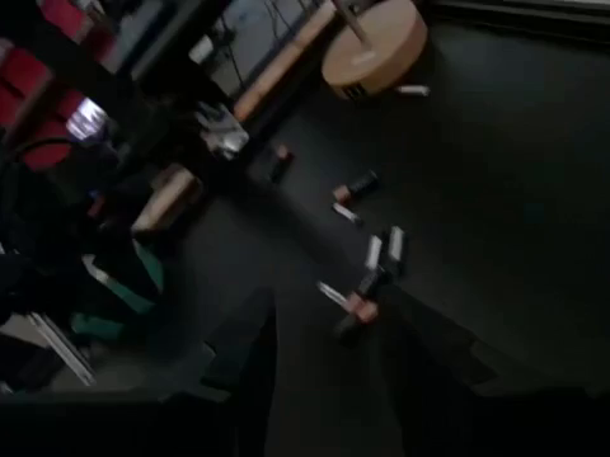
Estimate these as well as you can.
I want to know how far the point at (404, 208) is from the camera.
Around 404 mm.

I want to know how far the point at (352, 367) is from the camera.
Around 353 mm.

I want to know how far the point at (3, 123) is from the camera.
Around 2135 mm.

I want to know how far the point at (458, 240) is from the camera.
Around 351 mm.

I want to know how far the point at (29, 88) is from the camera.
Around 2119 mm.

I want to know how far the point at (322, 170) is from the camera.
Around 517 mm.

